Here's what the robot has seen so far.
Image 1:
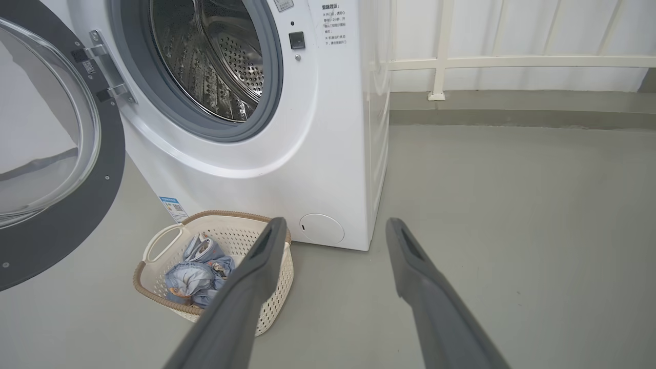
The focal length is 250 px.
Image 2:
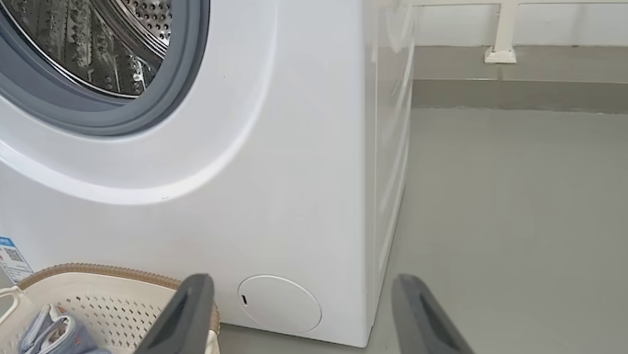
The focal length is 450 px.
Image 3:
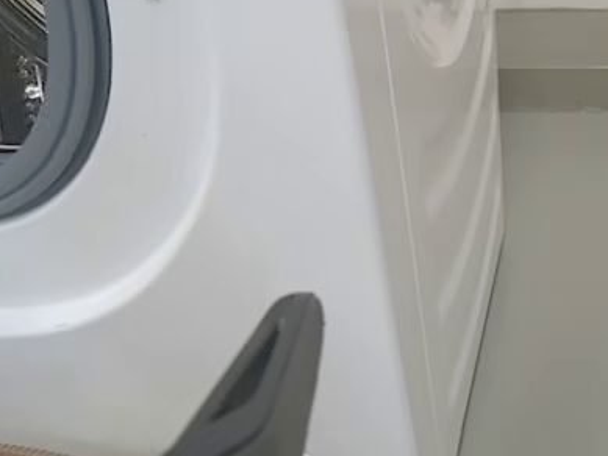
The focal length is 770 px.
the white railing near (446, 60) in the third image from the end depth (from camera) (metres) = 1.025
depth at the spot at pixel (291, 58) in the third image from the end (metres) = 0.376
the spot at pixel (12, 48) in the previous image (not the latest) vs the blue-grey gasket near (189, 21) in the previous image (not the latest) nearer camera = blue-grey gasket near (189, 21) in the previous image (not the latest)
